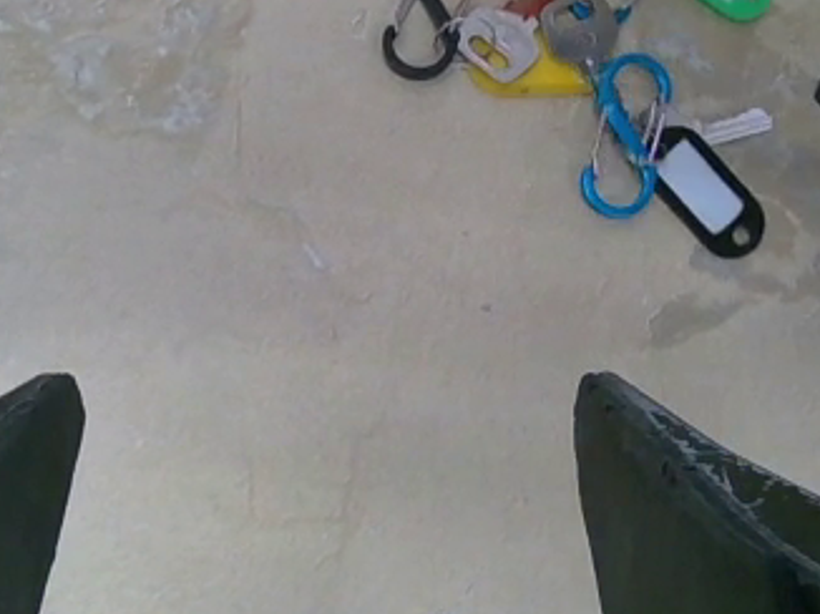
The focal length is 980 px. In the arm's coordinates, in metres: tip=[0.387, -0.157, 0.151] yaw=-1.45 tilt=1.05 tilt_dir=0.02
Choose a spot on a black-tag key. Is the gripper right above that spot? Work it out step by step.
Black-tag key: pixel (708, 187)
Spot straight below the gripper: (263, 419)
Error right in the image ≈ 0.138 m
Error up in the image ≈ 0.073 m
Image right, in the arm's axes = (cos(yaw), sin(yaw)) = (cos(-1.45), sin(-1.45)) = (0.121, -0.993)
Image up, in the arm's axes = (-sin(yaw), cos(yaw)) = (0.993, 0.121)
Move = error right · image right + error up · image up = 0.138 · (0.121, -0.993) + 0.073 · (0.993, 0.121) = (0.089, -0.128) m
Goal = tip + move = (0.387, -0.157) + (0.089, -0.128) = (0.476, -0.285) m
Length of the move = √(0.089² + (-0.128)²) = 0.156 m
Lined up (within 0.02 m)? 0.156 ≥ 0.02, so no
